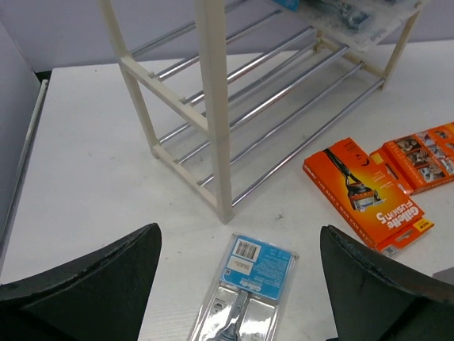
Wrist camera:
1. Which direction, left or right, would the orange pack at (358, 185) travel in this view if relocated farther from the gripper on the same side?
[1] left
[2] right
2
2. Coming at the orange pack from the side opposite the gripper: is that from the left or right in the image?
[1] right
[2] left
1
